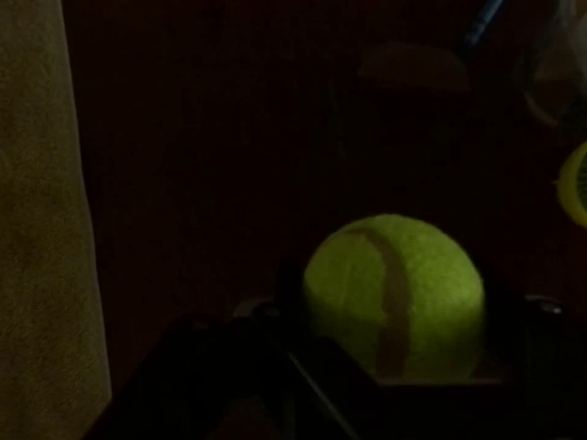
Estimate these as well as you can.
If I'm looking through this camera, how far away is the spot at column 47, row 29? Answer in inches. Digits only.

11.6

Under 20 inches from the camera, the spot at column 157, row 32? True or false?

True.

Which is nearer to the camera, would you say: the spot at column 477, row 354 or the spot at column 472, row 68?

spot at column 477, row 354

How far away from the viewer does the spot at column 176, row 244 sit? Answer in inches. Digits only.

11.3

quick q: the spot at column 257, row 167 under 6.5 inches from the cam? True or false?

False.

